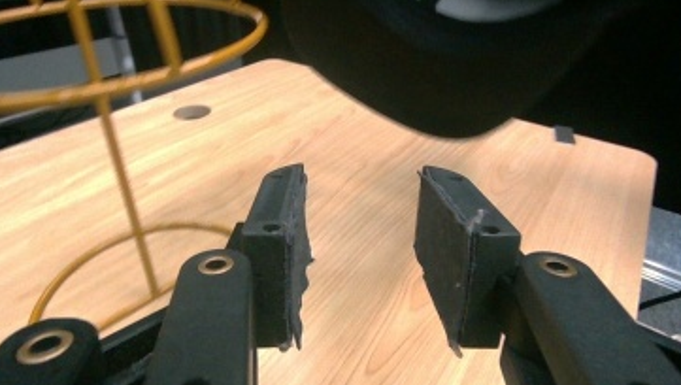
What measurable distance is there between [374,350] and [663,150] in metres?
1.23

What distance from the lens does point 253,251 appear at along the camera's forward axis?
75 mm

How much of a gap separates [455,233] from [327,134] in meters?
0.43

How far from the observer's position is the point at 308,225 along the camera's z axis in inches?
14.06

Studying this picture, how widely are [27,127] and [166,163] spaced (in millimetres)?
1890

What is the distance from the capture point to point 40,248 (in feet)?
1.06

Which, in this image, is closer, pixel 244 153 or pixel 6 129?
pixel 244 153

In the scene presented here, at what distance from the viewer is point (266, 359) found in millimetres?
249

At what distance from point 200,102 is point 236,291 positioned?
56.0 cm

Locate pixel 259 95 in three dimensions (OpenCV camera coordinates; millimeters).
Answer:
(-121, -145, 605)

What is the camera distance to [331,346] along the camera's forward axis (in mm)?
260

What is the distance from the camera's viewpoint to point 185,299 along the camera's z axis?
0.06 metres

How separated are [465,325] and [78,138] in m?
0.53

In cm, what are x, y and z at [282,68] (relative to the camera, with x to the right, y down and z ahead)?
(-10.2, -21.5, 70.6)

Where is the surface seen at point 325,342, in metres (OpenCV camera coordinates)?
(-0.010, 0.095, 0.261)

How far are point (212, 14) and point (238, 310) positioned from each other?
276.1 cm

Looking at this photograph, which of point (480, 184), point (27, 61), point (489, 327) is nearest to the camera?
point (489, 327)

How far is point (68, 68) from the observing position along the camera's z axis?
1581 mm

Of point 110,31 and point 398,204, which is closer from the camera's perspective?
point 398,204

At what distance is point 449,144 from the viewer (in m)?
0.49

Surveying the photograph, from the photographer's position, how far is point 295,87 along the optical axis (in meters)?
0.63

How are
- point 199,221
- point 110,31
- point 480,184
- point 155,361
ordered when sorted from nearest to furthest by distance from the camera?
point 155,361
point 199,221
point 480,184
point 110,31

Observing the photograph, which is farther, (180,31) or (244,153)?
(180,31)
